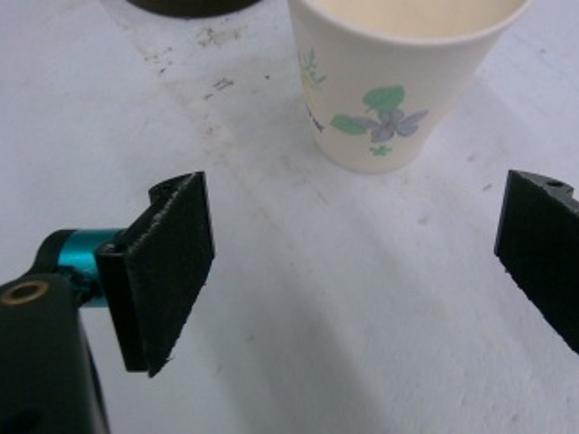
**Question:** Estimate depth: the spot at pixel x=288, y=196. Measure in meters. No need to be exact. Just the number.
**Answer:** 0.16

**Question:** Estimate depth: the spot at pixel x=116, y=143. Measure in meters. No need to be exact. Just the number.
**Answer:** 0.18

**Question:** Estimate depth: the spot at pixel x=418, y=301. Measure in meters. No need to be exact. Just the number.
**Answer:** 0.14

